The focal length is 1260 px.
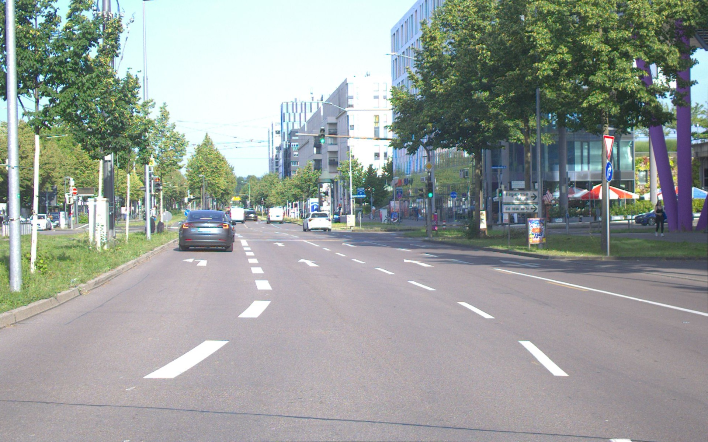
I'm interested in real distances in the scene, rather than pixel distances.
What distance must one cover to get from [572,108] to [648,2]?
1108cm

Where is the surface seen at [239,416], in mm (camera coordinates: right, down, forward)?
(-748, 1328, 8459)

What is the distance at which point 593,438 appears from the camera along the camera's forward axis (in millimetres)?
7812

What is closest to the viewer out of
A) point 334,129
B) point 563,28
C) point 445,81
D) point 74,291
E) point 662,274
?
point 74,291

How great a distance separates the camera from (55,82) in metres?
23.8

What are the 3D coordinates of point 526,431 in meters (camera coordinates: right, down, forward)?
(1.12, 1.37, 8.10)

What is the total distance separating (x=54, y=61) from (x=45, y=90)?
69 centimetres

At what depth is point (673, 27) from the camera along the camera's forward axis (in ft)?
127

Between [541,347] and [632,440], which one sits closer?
[632,440]

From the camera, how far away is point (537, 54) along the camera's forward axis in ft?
132

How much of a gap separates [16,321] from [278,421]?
711cm

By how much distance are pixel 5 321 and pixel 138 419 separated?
6356 mm

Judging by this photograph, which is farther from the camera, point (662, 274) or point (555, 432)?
point (662, 274)

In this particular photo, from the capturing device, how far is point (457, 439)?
7.82m

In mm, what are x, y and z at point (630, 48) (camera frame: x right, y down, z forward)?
(8380, -5023, 37984)

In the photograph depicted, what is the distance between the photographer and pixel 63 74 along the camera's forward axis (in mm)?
24211

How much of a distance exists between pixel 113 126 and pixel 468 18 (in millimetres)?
27072

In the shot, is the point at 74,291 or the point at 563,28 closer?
the point at 74,291

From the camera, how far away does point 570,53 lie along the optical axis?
37.2m

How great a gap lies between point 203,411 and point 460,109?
49453 mm

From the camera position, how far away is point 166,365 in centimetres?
1115

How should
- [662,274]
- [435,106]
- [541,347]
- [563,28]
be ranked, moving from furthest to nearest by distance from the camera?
1. [435,106]
2. [563,28]
3. [662,274]
4. [541,347]

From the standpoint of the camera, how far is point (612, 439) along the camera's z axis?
777 cm
